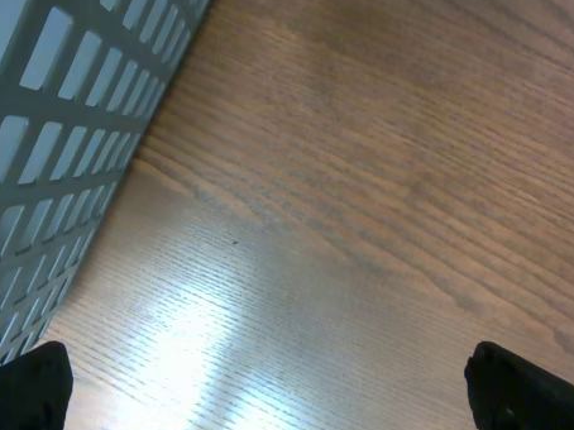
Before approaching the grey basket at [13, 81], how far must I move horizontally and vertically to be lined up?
7.6 cm left and 5.6 cm up.

